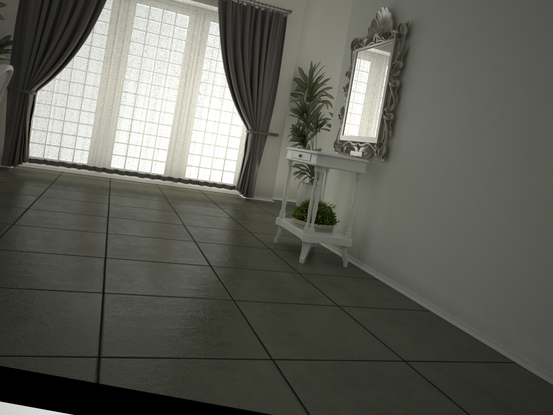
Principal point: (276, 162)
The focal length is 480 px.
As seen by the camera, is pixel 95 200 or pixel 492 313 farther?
pixel 95 200

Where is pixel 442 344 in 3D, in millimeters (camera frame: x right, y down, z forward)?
(780, 857, 2246)

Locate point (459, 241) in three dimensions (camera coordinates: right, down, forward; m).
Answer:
(1.02, 0.44, 2.67)

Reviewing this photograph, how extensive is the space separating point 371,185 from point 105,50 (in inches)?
158

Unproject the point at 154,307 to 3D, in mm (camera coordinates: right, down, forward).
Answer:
(-536, 637, 2099)

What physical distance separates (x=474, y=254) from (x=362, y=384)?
1165mm

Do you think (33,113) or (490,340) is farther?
(33,113)

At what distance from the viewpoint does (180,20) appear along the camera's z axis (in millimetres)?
6174

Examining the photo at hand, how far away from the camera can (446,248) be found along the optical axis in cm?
275

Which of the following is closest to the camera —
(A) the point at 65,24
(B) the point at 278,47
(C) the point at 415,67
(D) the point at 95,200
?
(C) the point at 415,67

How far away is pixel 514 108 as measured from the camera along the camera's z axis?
2437mm

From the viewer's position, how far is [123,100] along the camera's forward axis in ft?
19.8

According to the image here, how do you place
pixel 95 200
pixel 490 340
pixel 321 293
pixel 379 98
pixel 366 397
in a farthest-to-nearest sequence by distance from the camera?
pixel 95 200 → pixel 379 98 → pixel 321 293 → pixel 490 340 → pixel 366 397

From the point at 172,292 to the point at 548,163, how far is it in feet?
6.16

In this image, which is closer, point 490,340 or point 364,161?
point 490,340

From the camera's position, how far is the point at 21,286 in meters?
2.08

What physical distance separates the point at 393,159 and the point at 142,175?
378 cm

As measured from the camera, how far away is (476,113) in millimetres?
2692

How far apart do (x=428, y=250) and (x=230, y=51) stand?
4.17 metres

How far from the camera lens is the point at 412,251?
3042 mm

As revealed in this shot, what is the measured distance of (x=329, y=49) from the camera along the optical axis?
287 inches

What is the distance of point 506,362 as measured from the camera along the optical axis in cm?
216

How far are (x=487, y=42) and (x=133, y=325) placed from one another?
2339mm
